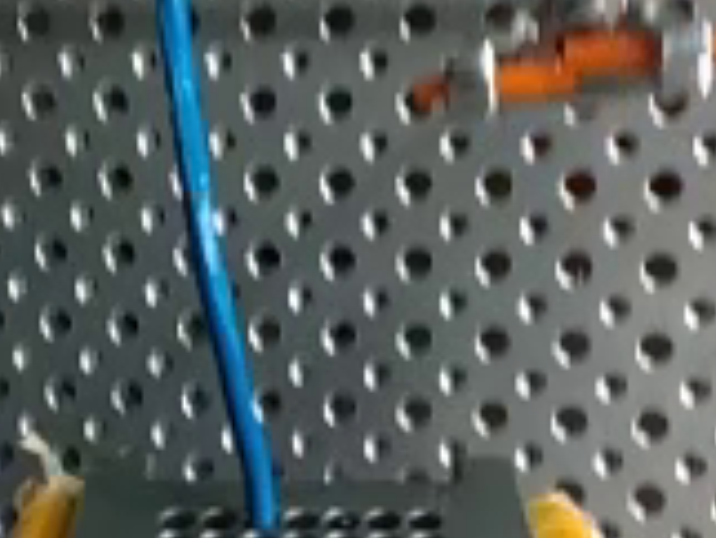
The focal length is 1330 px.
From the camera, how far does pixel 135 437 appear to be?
14.51 inches

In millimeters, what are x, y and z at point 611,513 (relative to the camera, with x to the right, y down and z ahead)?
(66, 64, 349)

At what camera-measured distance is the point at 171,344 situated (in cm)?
36.0

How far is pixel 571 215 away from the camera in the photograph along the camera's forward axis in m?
0.334

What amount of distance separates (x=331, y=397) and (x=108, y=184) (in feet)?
0.271

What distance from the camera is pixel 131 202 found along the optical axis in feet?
1.159

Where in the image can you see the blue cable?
[193, 211]

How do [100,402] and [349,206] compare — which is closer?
[349,206]

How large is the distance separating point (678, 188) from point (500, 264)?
0.154ft

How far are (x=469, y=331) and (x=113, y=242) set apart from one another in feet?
0.322

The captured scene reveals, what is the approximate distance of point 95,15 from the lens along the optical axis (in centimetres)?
34.5

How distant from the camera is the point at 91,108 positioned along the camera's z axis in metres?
0.349

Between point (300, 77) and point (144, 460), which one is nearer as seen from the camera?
point (300, 77)

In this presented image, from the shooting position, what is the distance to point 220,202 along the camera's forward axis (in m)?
0.349

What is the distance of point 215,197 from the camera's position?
13.74 inches

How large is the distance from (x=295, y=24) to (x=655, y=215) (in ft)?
0.328

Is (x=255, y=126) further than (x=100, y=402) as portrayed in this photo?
No

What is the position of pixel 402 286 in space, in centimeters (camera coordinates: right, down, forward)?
(1.1, 0.5, 34.6)
